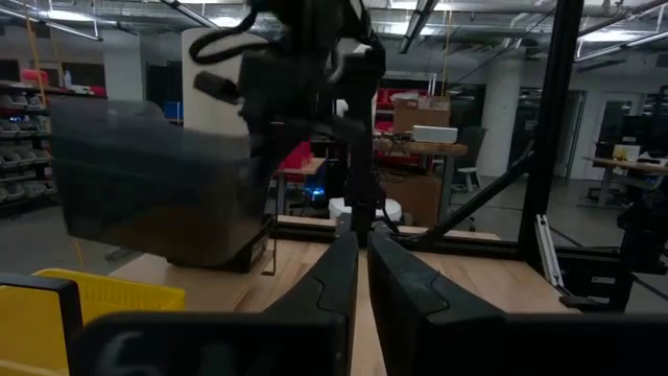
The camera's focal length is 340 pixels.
Question: Gripper-frame vertical error to the yellow basket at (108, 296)?
A: down by 6.1 in B: up by 6.1 in
Answer: A

Question: How much lateral travel brings the tool tip in line with the yellow basket?
A: left by 9.4 in B: right by 9.4 in
Answer: A

